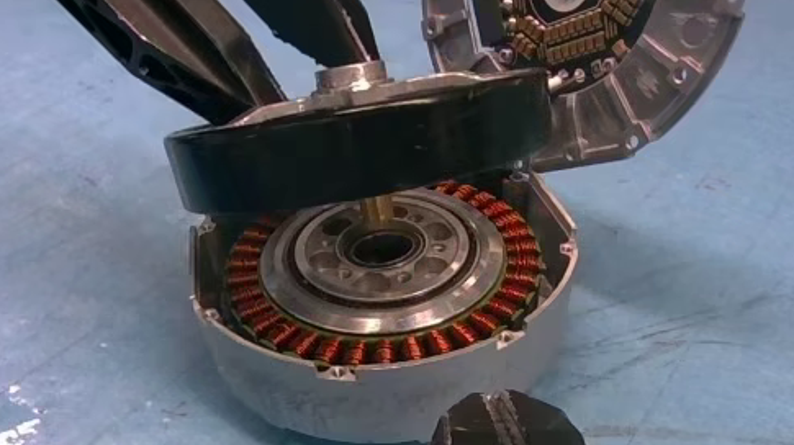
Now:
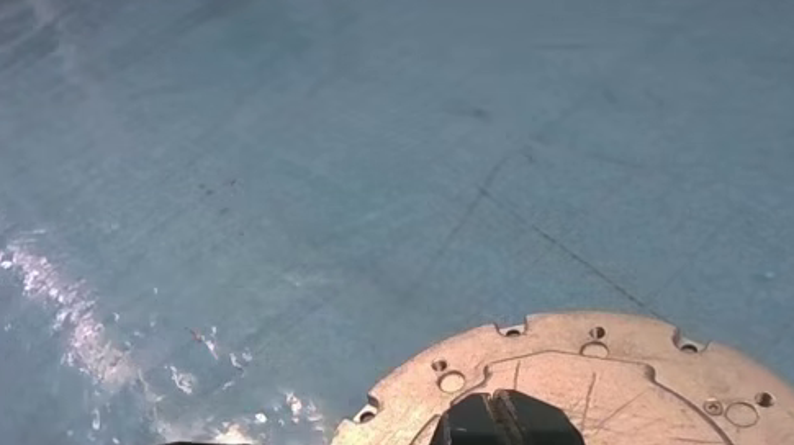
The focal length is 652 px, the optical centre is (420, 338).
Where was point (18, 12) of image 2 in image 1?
out of view
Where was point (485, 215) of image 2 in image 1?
hidden
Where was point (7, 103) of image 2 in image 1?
out of view
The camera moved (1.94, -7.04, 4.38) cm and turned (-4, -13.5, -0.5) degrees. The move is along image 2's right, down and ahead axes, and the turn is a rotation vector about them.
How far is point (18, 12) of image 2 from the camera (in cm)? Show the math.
Same point in image 1: out of view, so can't triangulate
Depth ≈ 54.0 cm
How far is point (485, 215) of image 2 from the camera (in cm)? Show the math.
Same point in image 1: hidden, so can't triangulate
Depth ≈ 22.9 cm
